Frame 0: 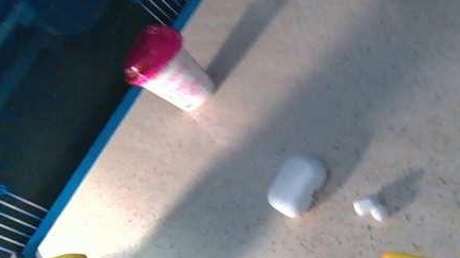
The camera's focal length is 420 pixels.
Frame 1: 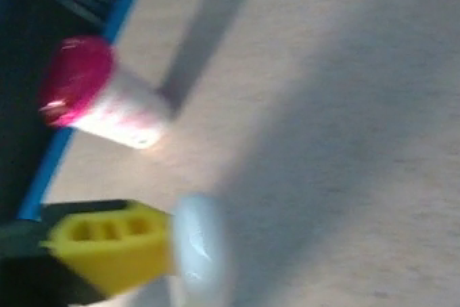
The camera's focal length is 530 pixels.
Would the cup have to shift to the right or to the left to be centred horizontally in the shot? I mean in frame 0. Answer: right
